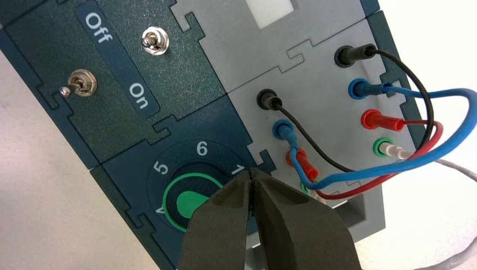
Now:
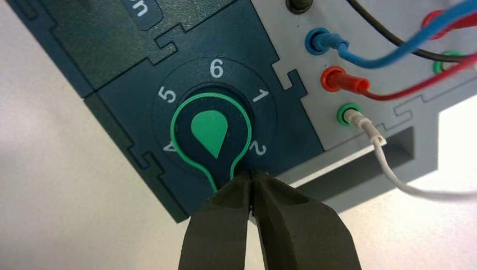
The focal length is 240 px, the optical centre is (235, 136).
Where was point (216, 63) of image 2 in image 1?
[201, 144]
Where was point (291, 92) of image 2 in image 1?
[262, 167]
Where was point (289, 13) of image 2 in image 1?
[260, 108]
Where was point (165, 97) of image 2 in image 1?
[159, 169]
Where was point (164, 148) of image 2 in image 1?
[156, 211]
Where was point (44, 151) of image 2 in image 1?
[42, 200]
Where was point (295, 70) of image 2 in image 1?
[265, 150]
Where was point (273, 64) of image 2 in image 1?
[248, 146]
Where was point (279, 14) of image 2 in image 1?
[252, 109]
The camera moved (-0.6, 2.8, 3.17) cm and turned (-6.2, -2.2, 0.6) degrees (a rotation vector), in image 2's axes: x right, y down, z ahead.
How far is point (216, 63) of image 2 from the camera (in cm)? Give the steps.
Same point in image 1: (201, 144)
Lens distortion: small
Without the rotation = (201, 144) rotated by (6.2, 2.2, -0.6) degrees = (210, 118)
Shift in y = 118 - 63 = 55 px
Pixels from centre = 118 - 136 = -18 px
Depth = (focal length * move down - pixels from centre * move ahead) / shift = (240 * 2.8 - (-18) * 3.17) / 55 = (672 - (-57.06)) / 55 = 729.06 / 55 = 13.3 cm
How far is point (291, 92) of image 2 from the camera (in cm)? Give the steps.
Same point in image 1: (262, 167)
Lens distortion: small
Without the rotation = (262, 167) rotated by (6.2, 2.2, -0.6) degrees = (271, 141)
Shift in y = 141 - 92 = 49 px
Pixels from centre = 141 - 136 = 5 px
Depth = (focal length * move down - pixels from centre * move ahead) / shift = (240 * 2.8 - 5 * 3.17) / 49 = (672 - 15.85) / 49 = 656.15 / 49 = 13.4 cm
